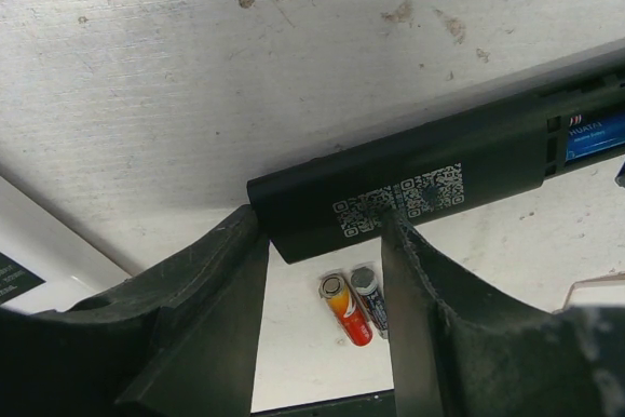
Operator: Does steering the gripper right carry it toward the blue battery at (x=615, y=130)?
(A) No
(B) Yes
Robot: (B) Yes
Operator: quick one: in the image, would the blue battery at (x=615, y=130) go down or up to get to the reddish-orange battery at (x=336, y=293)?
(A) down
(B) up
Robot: (A) down
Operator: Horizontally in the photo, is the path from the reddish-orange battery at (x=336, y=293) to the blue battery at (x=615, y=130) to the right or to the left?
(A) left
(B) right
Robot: (B) right
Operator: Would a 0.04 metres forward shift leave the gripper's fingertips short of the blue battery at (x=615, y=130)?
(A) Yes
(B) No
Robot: (B) No
